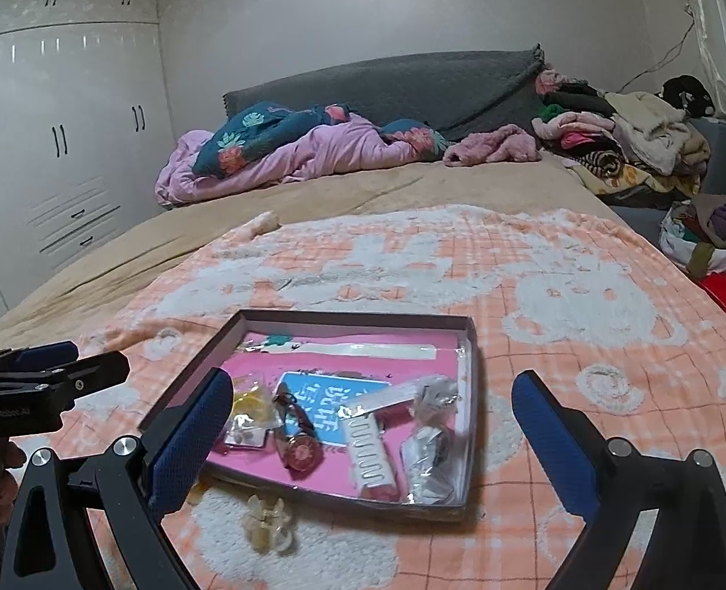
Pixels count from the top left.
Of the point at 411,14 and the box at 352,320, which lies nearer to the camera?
The box at 352,320.
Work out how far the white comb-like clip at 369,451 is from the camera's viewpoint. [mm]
241 mm.
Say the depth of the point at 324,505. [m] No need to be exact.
0.22 m.
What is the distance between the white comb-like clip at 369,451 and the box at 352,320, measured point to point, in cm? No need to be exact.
20 cm.
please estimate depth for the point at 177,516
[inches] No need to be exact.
9 in.
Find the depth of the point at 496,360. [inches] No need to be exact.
14 in.
